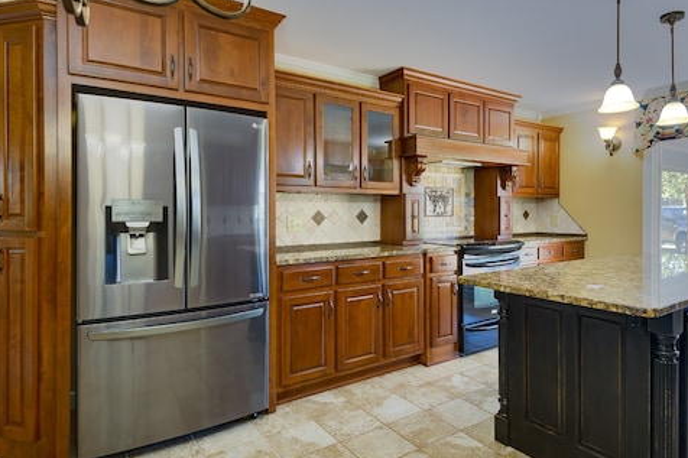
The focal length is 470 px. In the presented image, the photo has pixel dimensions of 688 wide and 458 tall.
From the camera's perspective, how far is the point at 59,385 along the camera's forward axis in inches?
92.7

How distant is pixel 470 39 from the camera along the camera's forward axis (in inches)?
124

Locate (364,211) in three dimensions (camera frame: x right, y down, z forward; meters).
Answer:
(0.20, -0.15, 4.08)

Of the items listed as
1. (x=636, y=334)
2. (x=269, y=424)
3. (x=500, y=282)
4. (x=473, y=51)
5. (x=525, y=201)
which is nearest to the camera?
(x=636, y=334)

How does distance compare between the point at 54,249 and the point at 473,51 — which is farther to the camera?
the point at 473,51

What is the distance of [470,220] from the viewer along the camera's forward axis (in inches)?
189

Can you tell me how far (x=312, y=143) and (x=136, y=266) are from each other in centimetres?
152

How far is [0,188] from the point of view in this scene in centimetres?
249

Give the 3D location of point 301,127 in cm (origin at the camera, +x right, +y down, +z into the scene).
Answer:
(-29, -72, 337)

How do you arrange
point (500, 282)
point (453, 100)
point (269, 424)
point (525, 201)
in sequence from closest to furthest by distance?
point (500, 282), point (269, 424), point (453, 100), point (525, 201)

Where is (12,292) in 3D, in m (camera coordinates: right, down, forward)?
(-1.64, 0.32, 2.47)

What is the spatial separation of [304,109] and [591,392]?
254 cm

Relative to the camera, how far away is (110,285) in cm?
238

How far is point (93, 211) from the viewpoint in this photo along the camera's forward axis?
2336mm

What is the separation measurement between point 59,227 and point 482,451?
236 centimetres

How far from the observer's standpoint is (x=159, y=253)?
2.48m

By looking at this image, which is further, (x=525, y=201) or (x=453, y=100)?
(x=525, y=201)

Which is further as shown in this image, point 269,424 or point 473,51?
point 473,51

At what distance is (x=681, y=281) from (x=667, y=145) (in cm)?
280

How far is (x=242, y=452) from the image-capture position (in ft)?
8.09

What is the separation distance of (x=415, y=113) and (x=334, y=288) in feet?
5.39

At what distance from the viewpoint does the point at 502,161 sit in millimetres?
4213

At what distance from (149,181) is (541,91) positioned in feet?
12.1
